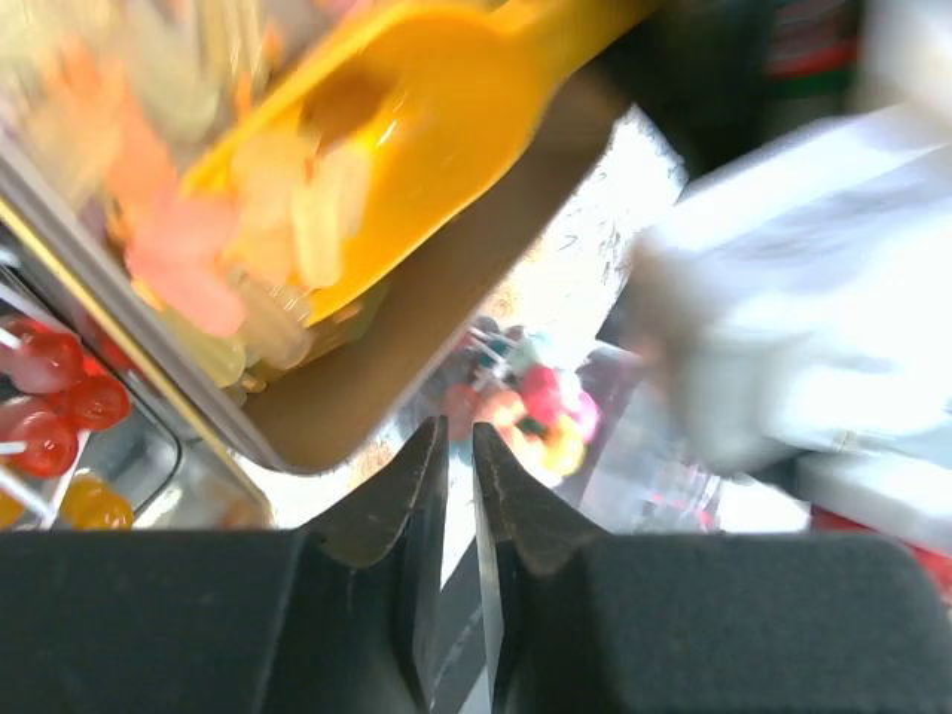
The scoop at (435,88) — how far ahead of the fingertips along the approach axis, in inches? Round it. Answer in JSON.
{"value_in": 4}
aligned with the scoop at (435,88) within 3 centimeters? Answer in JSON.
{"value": false}
